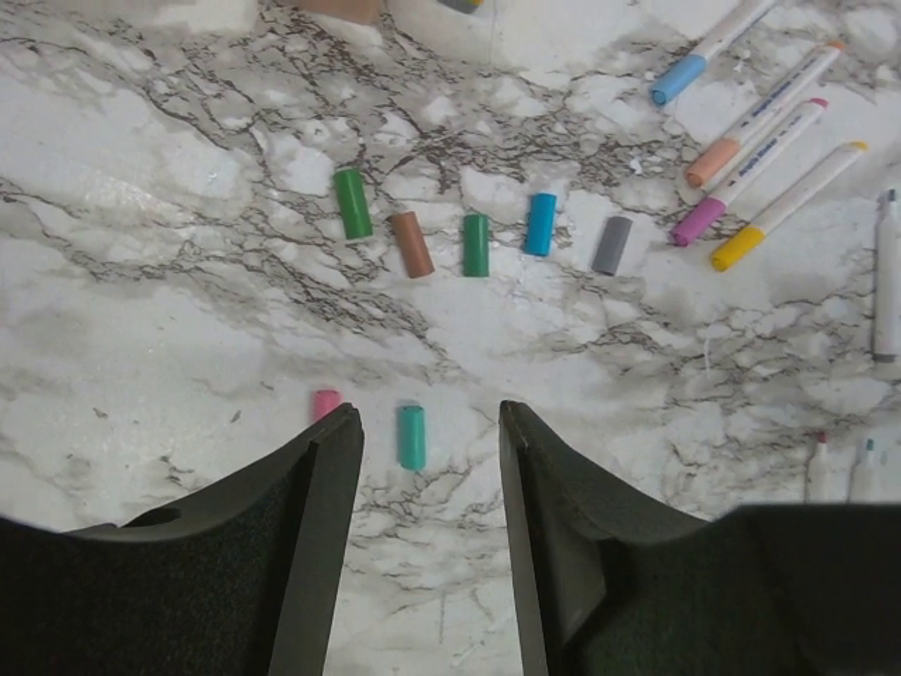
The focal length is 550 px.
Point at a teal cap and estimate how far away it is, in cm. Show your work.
Position in the image: (410, 435)
Edge pixels: (411, 404), (411, 471)
Apparent size = 471 − 404 = 67 px
Physical size ≈ 3.4 cm
Depth = focal length × physical size ÷ apparent size = 550 × 3.4 ÷ 67 = 27.9 cm
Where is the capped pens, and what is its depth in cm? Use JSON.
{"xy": [713, 162], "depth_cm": 30.0}
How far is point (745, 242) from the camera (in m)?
0.314
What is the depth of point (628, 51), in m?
0.287
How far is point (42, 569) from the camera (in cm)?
3.9
